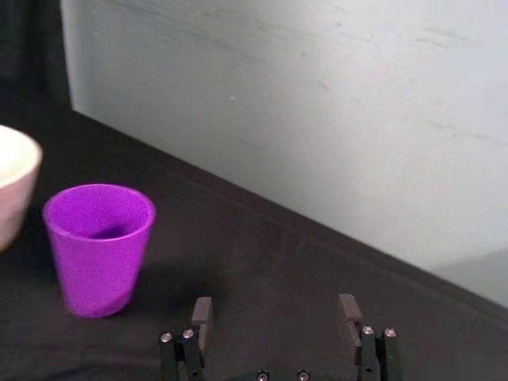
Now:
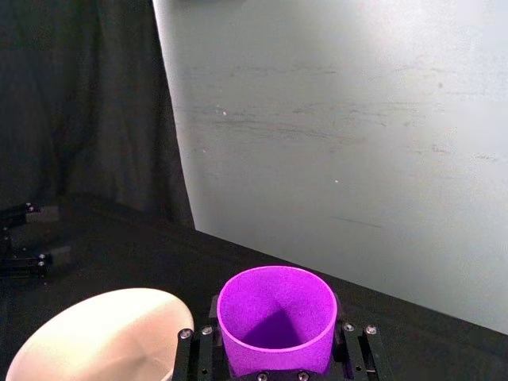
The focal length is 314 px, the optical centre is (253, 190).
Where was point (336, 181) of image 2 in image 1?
[232, 98]
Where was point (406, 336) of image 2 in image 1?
[254, 219]
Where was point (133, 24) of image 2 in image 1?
out of view
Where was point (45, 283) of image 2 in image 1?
out of view
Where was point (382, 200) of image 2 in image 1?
[268, 124]
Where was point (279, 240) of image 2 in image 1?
[165, 150]
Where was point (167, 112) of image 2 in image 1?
out of view
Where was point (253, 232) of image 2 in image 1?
[140, 138]
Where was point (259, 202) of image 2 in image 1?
[151, 105]
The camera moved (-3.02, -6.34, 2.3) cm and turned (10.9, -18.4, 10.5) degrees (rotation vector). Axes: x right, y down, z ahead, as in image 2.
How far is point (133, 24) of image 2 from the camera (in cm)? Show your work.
Match in image 1: out of view, so can't triangulate
Estimated depth ≈ 80.3 cm
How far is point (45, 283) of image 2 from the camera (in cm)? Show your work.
Match in image 1: out of view, so can't triangulate
Estimated depth ≈ 45.8 cm
